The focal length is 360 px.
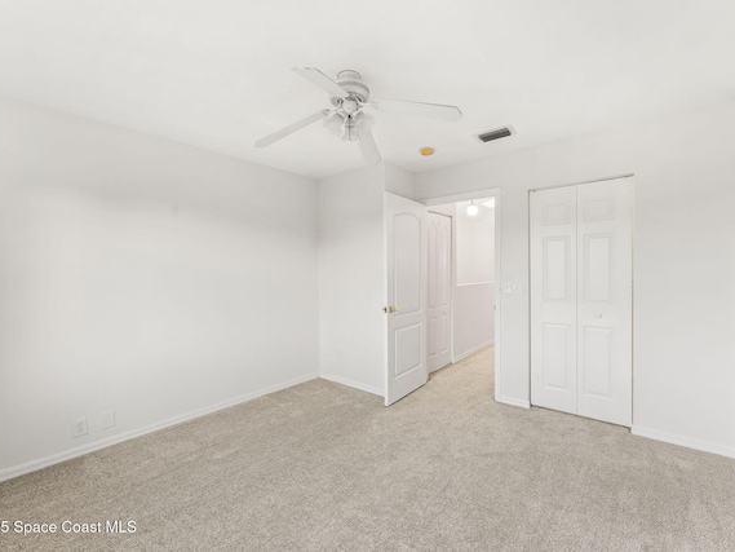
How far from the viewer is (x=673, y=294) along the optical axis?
2535mm

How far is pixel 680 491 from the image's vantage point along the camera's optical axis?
2.01m

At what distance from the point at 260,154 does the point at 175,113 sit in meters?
0.94

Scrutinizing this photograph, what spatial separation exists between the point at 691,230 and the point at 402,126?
222 centimetres

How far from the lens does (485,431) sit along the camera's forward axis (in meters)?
2.84

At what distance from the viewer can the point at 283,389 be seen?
12.8 feet

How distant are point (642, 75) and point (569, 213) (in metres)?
1.20

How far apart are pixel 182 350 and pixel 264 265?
43.9 inches

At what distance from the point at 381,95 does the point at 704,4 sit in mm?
1568

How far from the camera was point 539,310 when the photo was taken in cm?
324

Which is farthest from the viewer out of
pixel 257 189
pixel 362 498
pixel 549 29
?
pixel 257 189

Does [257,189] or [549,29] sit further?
[257,189]

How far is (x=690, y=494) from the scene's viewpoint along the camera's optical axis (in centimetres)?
199

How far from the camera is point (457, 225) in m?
5.09

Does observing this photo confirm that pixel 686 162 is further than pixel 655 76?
Yes

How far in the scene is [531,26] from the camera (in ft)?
5.45

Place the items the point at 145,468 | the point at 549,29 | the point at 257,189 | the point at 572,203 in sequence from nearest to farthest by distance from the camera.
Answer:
1. the point at 549,29
2. the point at 145,468
3. the point at 572,203
4. the point at 257,189

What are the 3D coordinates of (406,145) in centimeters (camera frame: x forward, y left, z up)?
(319, -35, 118)

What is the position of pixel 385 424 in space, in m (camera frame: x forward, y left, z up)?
(3.01, -0.16, -1.26)

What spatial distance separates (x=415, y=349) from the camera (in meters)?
3.77

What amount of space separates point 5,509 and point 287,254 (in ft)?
9.01

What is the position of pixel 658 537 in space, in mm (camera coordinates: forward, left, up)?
(1683, -1403, -1257)

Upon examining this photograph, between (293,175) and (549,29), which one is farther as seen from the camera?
(293,175)
